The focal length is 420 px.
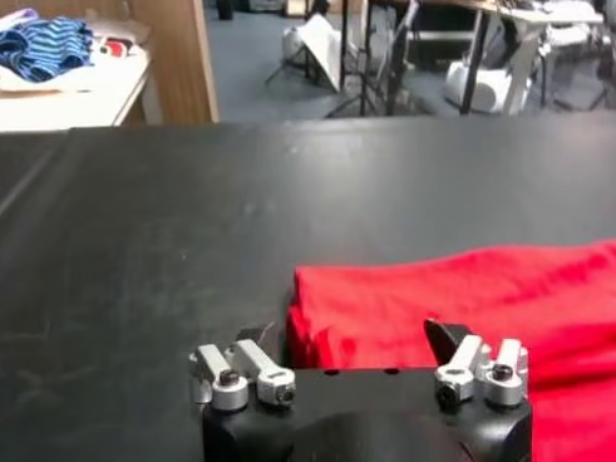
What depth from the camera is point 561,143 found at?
0.563m

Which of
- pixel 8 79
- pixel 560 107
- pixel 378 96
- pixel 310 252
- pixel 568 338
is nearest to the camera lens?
pixel 568 338

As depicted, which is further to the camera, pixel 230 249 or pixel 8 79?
pixel 8 79

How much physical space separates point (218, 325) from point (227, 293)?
3.3 centimetres

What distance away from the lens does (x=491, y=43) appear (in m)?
2.809

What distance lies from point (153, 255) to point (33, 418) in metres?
0.150

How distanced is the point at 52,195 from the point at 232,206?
0.190 m

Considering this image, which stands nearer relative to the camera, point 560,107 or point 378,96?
point 378,96

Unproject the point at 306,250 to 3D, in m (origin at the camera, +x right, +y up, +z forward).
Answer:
(0.000, -0.018, 0.372)

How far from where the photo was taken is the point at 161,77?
111.1 centimetres

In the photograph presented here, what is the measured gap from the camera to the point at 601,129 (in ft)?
1.976

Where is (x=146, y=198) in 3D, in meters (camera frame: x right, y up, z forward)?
(-0.167, 0.033, 0.441)

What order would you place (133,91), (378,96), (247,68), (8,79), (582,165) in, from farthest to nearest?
(247,68) > (378,96) > (133,91) > (8,79) > (582,165)

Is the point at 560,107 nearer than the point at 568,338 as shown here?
No

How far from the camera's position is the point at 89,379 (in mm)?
267

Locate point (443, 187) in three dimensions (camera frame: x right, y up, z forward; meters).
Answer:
(0.154, 0.049, 0.461)

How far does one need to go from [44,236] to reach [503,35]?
3065 millimetres

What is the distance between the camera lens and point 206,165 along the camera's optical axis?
503mm

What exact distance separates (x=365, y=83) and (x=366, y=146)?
6.123 feet

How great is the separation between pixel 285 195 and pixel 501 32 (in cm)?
292.3

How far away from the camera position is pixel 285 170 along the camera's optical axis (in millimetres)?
493

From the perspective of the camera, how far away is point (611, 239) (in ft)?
1.253

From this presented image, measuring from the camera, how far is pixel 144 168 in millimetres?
494
